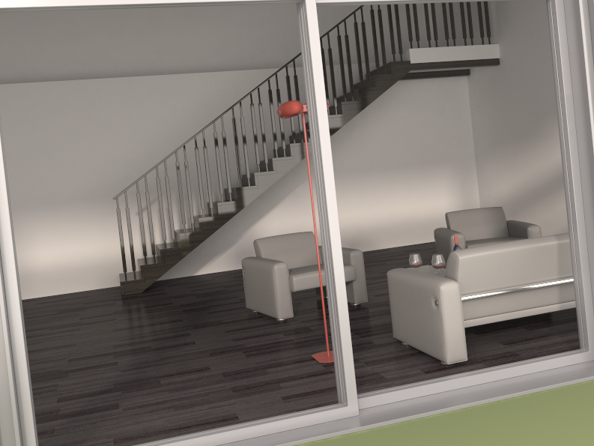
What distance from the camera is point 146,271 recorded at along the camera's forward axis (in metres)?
8.79

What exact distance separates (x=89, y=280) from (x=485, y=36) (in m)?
7.09

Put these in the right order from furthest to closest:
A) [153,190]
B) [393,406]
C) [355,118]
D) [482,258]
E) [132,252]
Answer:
[355,118] → [153,190] → [132,252] → [482,258] → [393,406]

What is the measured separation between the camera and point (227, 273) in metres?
9.72

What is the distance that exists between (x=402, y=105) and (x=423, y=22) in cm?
213

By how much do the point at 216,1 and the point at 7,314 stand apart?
1.75 metres

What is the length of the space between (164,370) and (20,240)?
17.7ft

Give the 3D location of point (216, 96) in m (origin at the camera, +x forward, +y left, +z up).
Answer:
(9.93, 1.21, 1.91)

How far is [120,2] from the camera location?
3.07 metres

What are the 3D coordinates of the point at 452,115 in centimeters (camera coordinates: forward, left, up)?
(1099, -259, 179)

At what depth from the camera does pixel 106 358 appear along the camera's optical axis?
537cm

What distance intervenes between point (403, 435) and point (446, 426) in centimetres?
23

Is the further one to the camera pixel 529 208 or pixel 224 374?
pixel 529 208

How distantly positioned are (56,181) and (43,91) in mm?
1286

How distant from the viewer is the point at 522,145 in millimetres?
9817

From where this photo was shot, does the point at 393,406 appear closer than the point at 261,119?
Yes

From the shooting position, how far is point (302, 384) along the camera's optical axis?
4144 mm

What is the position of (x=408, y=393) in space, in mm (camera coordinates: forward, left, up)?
(3621, -602, -915)

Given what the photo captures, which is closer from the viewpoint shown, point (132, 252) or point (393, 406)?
point (393, 406)

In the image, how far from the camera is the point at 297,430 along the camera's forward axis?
335cm

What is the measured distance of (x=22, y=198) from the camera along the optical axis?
926 cm

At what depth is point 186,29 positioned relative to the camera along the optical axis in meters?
10.8

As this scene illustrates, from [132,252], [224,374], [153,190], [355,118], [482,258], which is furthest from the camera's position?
[355,118]
